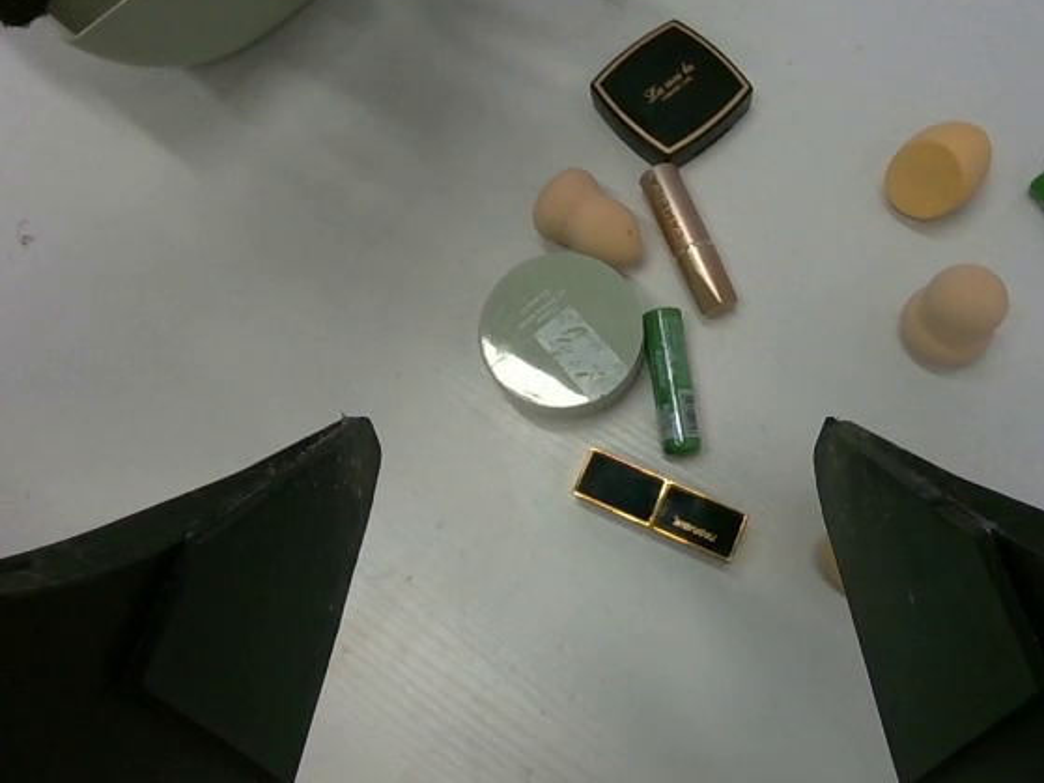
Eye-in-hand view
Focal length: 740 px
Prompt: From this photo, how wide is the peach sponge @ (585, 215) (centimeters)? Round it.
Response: 3

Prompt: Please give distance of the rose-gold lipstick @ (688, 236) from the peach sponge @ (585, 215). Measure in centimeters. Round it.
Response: 5

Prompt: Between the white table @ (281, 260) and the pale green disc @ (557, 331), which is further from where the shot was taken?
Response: white table

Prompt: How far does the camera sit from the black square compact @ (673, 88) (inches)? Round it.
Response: 15

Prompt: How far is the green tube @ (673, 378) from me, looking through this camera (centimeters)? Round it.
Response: 34

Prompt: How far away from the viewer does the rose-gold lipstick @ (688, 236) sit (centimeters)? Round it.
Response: 36

